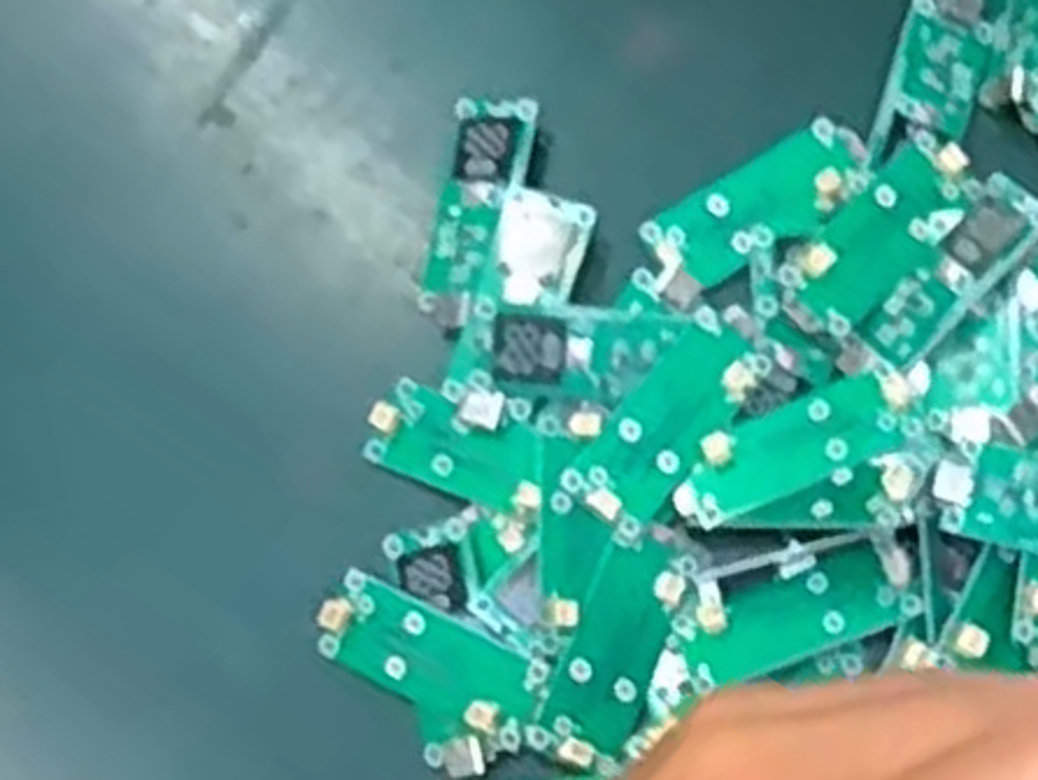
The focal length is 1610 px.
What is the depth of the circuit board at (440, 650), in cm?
32.5
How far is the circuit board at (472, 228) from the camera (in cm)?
34.3
